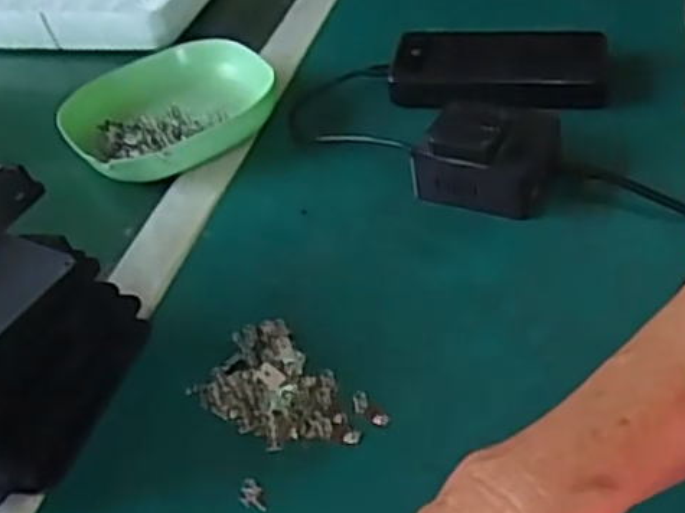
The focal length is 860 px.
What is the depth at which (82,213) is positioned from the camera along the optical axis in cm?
60.7

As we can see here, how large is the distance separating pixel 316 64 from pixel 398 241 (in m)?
0.23

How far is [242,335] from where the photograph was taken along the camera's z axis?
1.533 ft

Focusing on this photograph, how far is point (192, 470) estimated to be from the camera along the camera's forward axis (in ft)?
1.37

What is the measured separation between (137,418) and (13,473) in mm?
61

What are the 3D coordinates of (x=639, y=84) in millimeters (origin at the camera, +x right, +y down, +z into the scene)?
(217, -126, 609)

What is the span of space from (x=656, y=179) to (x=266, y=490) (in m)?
0.30

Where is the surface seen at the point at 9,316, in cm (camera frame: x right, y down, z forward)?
(-14.2, 2.6, 39.8)

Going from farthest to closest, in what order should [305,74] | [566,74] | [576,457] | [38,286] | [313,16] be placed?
[313,16]
[305,74]
[566,74]
[38,286]
[576,457]

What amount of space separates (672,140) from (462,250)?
0.17 m

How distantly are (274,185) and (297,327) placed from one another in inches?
5.60

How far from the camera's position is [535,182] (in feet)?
1.68

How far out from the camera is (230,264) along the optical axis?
20.79 inches

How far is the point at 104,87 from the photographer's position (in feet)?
2.15

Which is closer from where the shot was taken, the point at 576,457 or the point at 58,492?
the point at 576,457

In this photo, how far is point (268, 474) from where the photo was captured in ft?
1.34

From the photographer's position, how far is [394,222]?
53.3cm

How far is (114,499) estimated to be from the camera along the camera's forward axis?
41.3cm

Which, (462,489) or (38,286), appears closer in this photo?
(462,489)

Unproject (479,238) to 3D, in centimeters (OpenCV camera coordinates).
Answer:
(8.2, -1.1, 51.0)

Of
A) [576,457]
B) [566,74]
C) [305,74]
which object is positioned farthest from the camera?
[305,74]

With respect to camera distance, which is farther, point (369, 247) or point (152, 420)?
point (369, 247)

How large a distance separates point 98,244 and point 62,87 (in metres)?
0.25
